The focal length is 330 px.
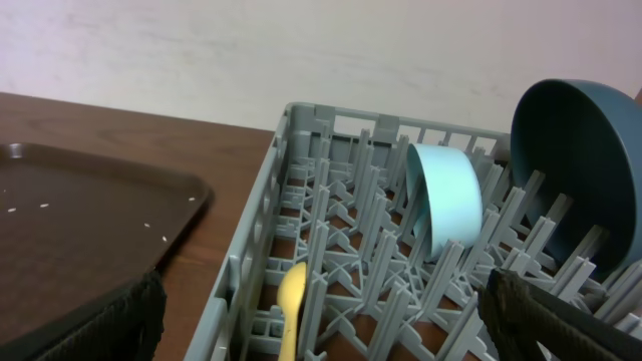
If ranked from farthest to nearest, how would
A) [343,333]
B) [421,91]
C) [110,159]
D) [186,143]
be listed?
[421,91] → [186,143] → [110,159] → [343,333]

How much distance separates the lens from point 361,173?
39.9 cm

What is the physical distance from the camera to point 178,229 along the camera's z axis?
345 mm

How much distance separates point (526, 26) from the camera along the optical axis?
0.524 m

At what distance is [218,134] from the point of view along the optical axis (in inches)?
22.43

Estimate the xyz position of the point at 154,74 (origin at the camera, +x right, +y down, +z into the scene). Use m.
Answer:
(-0.286, -0.183, 0.569)

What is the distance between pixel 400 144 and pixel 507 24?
0.291m

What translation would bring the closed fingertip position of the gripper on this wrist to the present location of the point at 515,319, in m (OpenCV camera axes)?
(0.048, -0.001, -0.016)

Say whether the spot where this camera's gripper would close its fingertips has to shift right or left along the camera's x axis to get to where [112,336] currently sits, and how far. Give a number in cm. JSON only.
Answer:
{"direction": "left", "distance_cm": 4.5}

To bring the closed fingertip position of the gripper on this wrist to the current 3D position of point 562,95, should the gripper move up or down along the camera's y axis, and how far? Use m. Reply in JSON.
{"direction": "up", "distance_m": 0.122}

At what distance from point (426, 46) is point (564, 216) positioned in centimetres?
33.3

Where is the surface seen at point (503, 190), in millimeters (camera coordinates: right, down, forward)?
(255, 15, 446)

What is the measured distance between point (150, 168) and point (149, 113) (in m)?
0.224

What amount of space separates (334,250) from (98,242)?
0.235 meters

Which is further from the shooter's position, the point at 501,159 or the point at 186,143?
the point at 186,143

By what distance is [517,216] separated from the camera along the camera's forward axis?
40.6 cm

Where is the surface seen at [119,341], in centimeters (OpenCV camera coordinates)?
(-4.6, 3.8, 7.5)

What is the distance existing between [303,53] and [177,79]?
0.229m

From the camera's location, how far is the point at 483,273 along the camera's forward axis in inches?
13.09

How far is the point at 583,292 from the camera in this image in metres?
0.305

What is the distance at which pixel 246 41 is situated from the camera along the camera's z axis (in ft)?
1.776

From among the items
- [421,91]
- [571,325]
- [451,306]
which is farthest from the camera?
[421,91]

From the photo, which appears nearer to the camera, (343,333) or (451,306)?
(343,333)

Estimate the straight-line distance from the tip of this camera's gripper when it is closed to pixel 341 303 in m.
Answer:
0.204

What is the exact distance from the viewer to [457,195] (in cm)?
27.8

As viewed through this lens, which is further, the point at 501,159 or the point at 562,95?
the point at 501,159

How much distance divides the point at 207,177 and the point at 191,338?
0.787 feet
